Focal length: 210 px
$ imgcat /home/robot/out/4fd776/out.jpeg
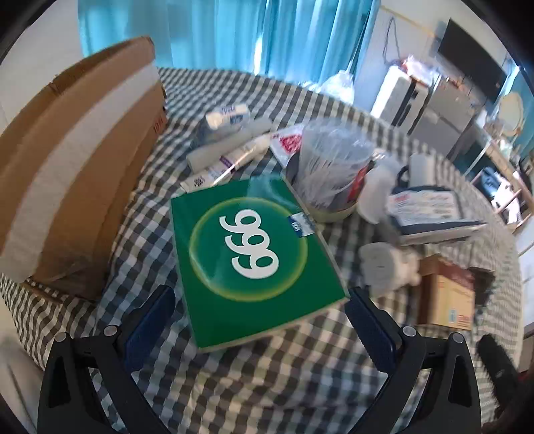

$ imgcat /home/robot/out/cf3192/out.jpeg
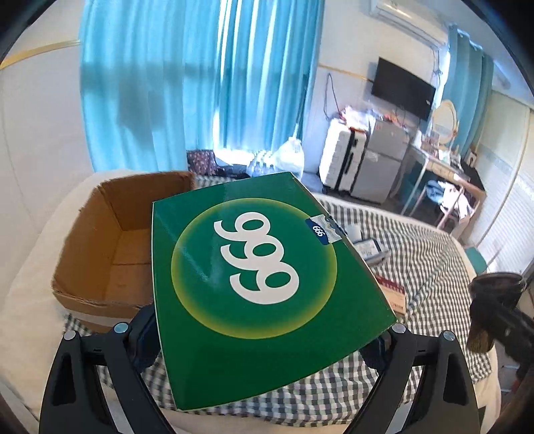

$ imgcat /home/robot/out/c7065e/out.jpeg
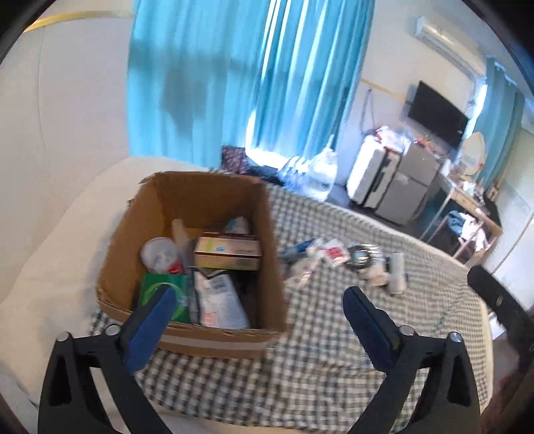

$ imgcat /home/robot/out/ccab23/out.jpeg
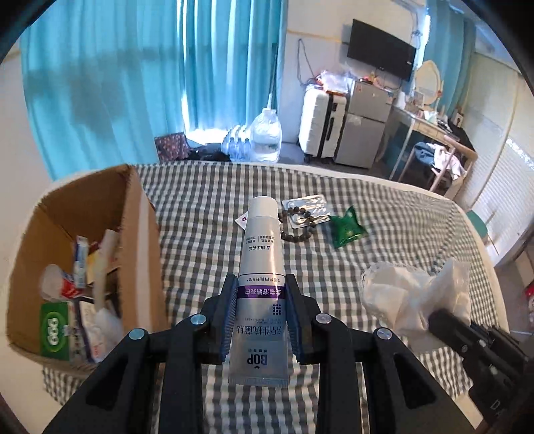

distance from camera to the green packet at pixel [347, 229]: 14.2 inches.
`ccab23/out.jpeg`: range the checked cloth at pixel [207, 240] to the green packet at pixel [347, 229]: 10.1 inches.
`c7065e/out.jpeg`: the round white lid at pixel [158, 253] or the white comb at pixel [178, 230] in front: The round white lid.
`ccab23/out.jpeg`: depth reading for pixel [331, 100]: 49.9 inches.
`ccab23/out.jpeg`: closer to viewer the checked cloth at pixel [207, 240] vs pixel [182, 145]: The checked cloth at pixel [207, 240].
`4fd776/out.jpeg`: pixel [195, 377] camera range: 5.8 inches.
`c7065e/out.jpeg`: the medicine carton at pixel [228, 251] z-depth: 12.9 inches.
